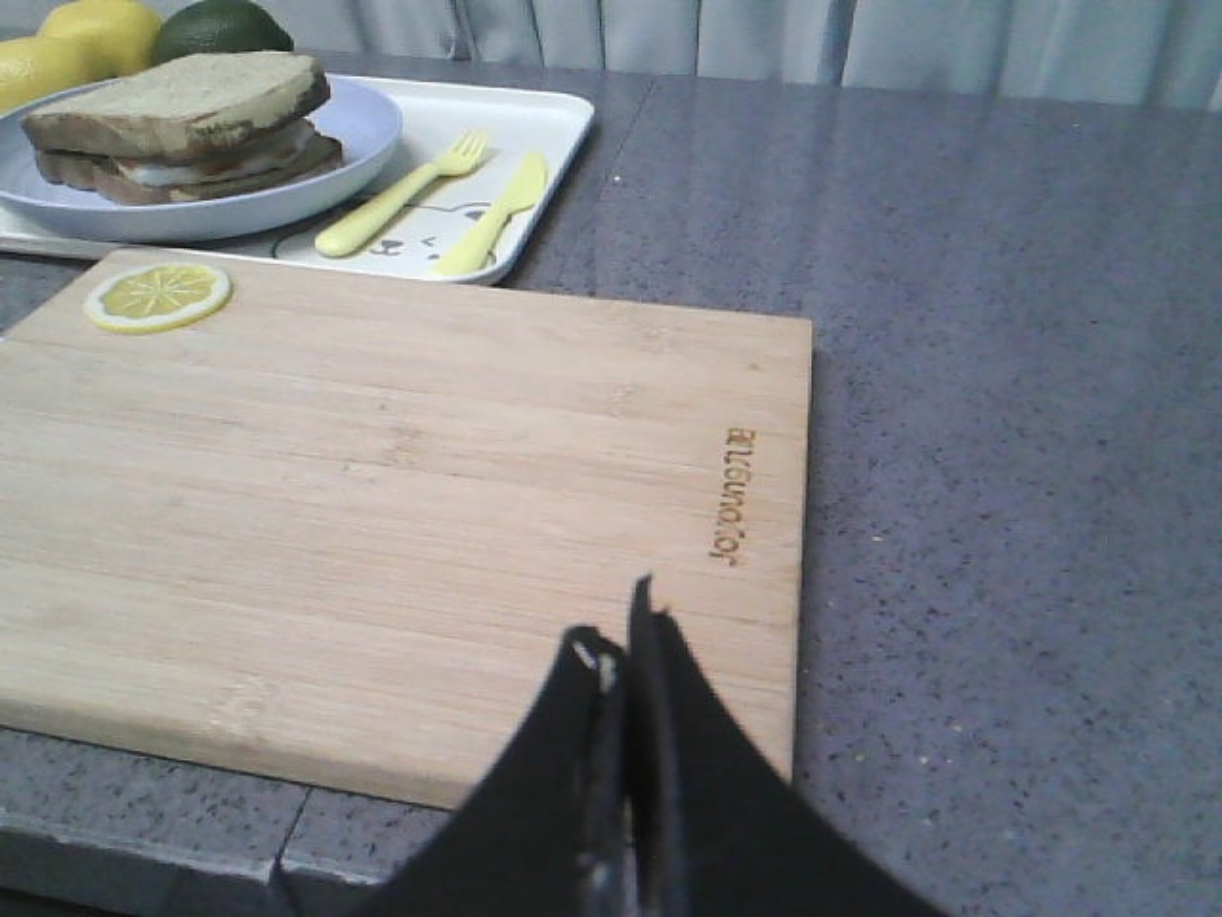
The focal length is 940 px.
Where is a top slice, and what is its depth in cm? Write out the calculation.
Pixel: (193, 106)
Edge pixels: (39, 148), (321, 71)
Size in pixels = sqrt((321 - 39)^2 + (148 - 71)^2) = 292 px
True size ≈ 15.0 cm
Distance from the camera = focal length * true size / size in pixels = 940 * 15.0 / 292 = 48.3 cm
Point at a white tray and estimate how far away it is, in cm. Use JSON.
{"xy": [524, 119], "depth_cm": 63.0}
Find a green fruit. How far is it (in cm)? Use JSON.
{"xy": [239, 29], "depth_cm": 60.4}
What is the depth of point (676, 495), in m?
0.317
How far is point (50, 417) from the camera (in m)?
0.351
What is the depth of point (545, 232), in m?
0.511
